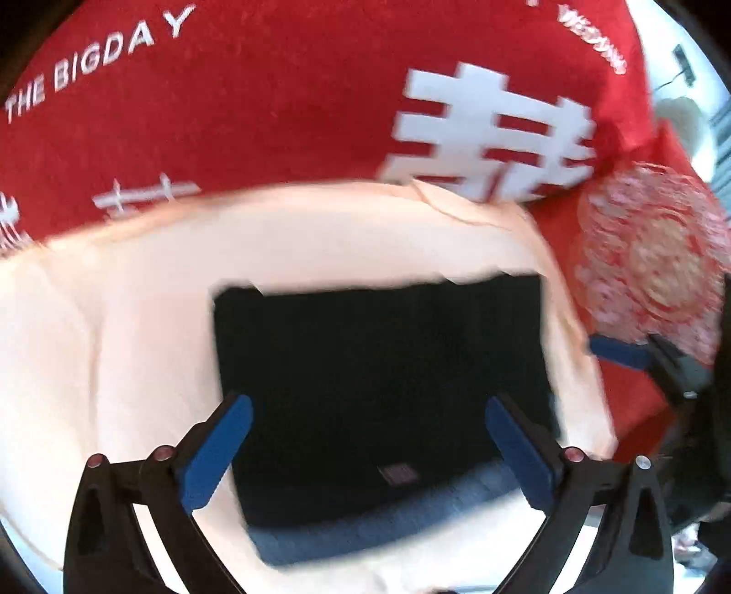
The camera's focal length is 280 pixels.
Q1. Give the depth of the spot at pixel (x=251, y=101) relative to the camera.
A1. 234 millimetres.

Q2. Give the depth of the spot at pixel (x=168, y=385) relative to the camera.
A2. 225 millimetres.

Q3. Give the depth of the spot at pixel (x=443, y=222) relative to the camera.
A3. 360 millimetres.

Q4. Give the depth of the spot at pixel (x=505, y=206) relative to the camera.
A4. 411 millimetres.

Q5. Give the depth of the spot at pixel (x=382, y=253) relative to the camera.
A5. 320 millimetres.

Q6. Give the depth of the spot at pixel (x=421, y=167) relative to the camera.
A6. 358 millimetres.

